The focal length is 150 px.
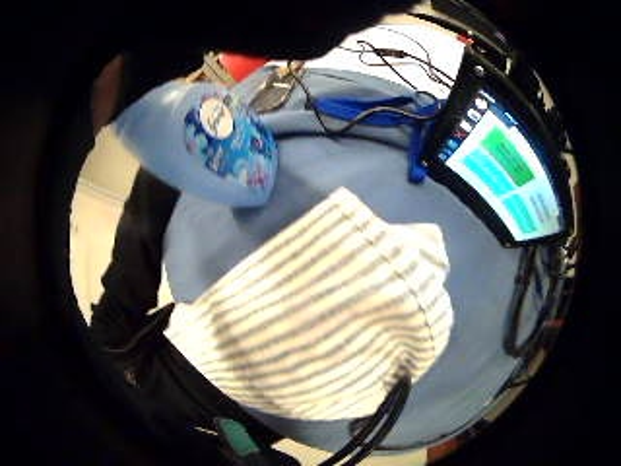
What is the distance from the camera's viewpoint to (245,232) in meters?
0.14

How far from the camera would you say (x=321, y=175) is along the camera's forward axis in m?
0.14

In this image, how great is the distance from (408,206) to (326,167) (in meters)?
0.09

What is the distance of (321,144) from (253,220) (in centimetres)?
11.2

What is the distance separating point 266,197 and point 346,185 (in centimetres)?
8.0

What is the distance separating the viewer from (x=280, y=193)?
0.472 feet

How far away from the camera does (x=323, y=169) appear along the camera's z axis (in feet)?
0.46

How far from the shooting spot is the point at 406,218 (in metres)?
0.11

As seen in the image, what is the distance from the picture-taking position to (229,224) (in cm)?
14.8

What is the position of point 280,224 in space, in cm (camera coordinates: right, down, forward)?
(-3.2, 0.0, 13.2)

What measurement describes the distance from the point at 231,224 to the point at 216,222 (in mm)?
28

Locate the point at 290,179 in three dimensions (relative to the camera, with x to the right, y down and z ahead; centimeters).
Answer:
(-2.6, -4.6, 14.7)

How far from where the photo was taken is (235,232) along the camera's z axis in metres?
0.14

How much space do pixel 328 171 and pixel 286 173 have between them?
0.05 meters

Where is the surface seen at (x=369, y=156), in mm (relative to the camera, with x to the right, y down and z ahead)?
(55, -69, 136)

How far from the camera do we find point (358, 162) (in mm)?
136

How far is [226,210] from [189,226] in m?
0.08

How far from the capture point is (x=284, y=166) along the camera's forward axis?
0.510 feet
